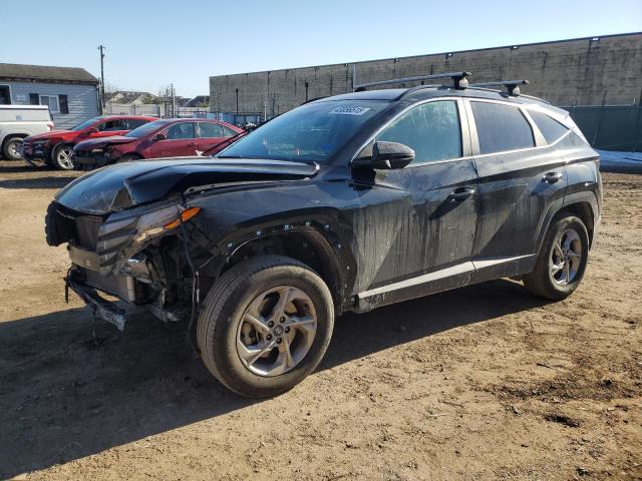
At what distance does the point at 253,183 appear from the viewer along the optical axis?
3225 mm

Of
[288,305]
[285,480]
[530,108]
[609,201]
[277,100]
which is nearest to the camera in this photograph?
[285,480]

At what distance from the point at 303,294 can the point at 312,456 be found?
3.14 feet

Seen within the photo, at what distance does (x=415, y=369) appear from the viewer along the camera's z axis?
3.77 meters

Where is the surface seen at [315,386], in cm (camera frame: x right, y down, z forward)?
(-4, 97, 352)

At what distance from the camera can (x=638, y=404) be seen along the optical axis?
3.30 metres

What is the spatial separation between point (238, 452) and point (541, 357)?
2.41 m

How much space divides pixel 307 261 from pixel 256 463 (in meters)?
1.35

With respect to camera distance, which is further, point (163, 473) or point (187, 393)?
point (187, 393)

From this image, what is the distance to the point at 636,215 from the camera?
9789mm

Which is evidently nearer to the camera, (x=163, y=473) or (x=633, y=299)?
(x=163, y=473)

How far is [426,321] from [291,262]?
6.23ft

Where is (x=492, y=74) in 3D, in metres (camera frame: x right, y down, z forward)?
(12.56, -12.19, 38.94)

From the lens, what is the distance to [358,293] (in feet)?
11.9

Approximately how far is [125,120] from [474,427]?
1567 centimetres

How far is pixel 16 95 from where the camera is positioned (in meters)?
31.2

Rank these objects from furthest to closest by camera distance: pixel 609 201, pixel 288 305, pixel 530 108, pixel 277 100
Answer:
pixel 277 100 → pixel 609 201 → pixel 530 108 → pixel 288 305

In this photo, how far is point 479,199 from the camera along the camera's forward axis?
4188 mm

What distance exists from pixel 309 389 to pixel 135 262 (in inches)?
54.1

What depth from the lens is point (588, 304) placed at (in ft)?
16.8

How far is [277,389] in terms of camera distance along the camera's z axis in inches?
131

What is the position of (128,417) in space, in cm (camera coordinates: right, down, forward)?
(-113, 104, 311)

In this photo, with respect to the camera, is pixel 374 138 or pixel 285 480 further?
pixel 374 138
